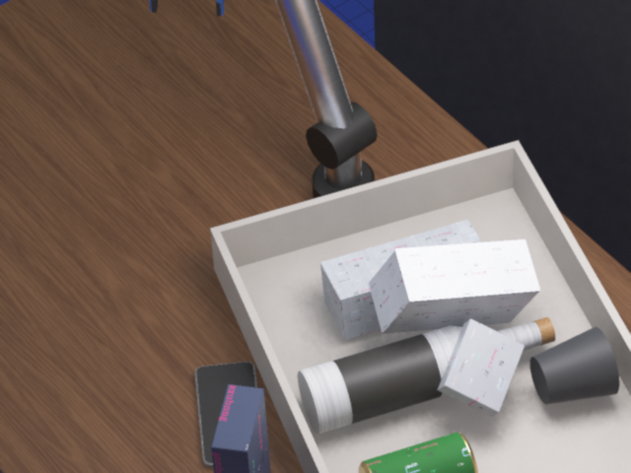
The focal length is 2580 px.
- gripper opening for the cup: 0.07m.
- the box at <454, 286> end-to-end length: 0.19m.
- the cup span: 0.10m.
- the bottle depth (from camera): 2.94m.
